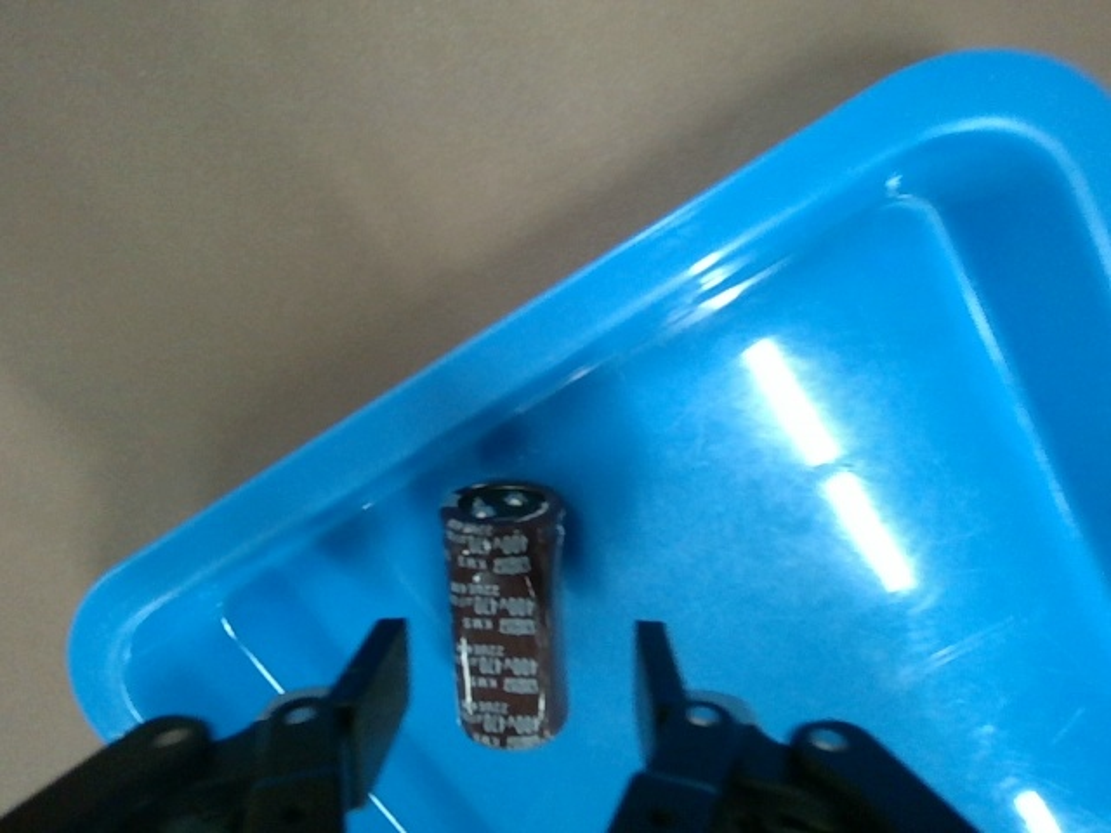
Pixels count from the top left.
Estimate the actual length of the electrolytic capacitor.
(A) 0.14 m (B) 0.10 m (C) 0.07 m
=> (C)
Is the electrolytic capacitor small enough across to fit a 0.013 m opening?
(A) No (B) Yes
=> (A)
In three-dimensional space, how far apart are the electrolytic capacitor near x=504, y=590 and the tray near x=573, y=332?
(A) 0.06 m (B) 0.09 m (C) 0.14 m
=> (A)
